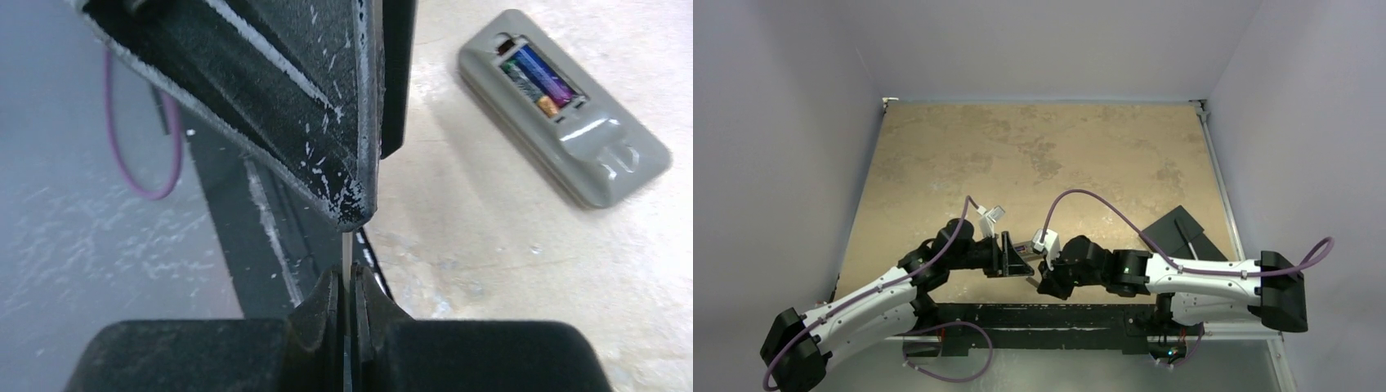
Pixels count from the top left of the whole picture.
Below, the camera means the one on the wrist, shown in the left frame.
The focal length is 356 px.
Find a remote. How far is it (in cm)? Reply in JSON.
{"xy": [572, 122], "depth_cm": 19.9}
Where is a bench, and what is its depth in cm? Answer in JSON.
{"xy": [506, 261], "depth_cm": 22.5}
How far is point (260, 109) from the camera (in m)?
0.09
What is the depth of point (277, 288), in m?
0.27
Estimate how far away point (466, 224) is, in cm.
23.4
